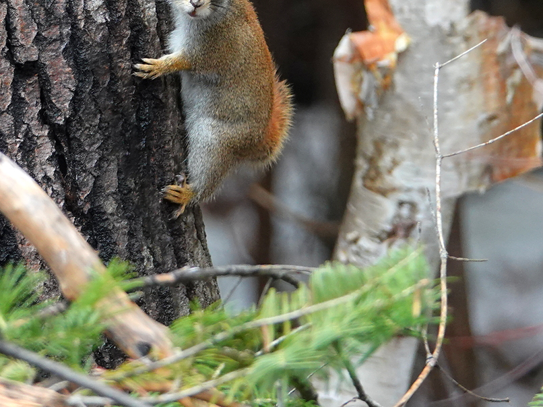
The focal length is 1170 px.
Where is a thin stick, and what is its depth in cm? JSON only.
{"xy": [225, 272], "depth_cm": 71.3}
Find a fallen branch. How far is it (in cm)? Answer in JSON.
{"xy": [29, 218], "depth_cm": 68.3}
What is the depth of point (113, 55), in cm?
90.4
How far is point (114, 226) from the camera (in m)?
0.913
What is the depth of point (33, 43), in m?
0.867
